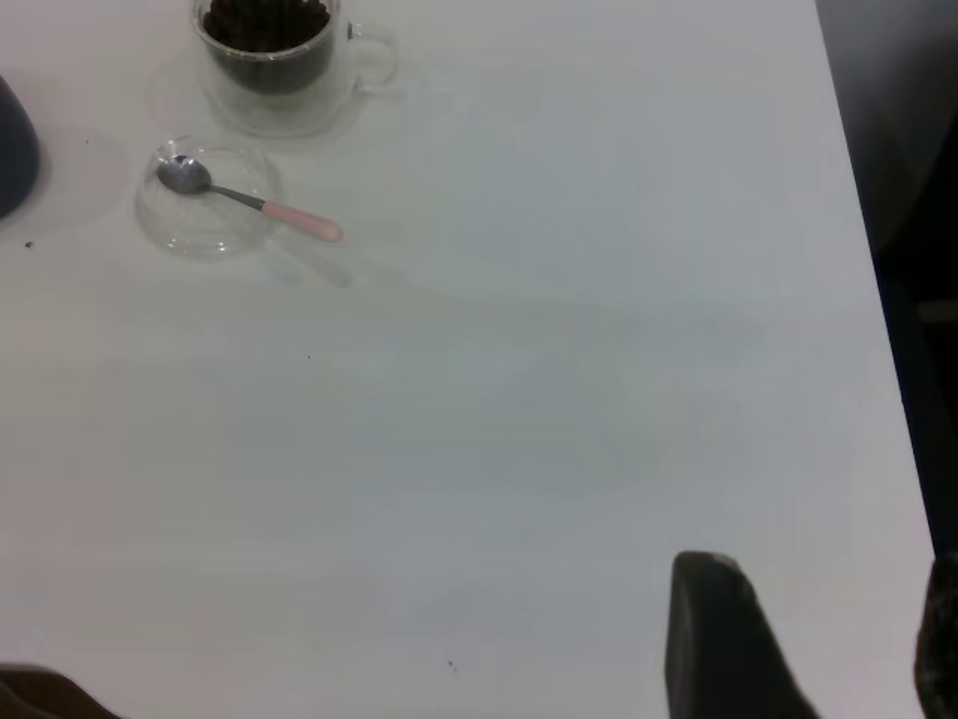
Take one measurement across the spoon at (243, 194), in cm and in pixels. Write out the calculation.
Real size: about 11.6 cm
Edges: (159, 167), (338, 226)
Apparent size = sqrt((338 - 159)^2 + (226 - 167)^2) = 188 px
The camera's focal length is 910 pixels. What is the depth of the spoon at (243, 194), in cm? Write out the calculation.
Depth = focal length * real size / apparent size = 910 * 11.6 / 188 = 56.1 cm
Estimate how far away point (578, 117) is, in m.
0.60
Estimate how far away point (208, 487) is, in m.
0.47
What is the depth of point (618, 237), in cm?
55.4
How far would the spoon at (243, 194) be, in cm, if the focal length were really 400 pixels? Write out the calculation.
Depth = focal length * real size / apparent size = 400 * 11.6 / 188 = 24.7 cm
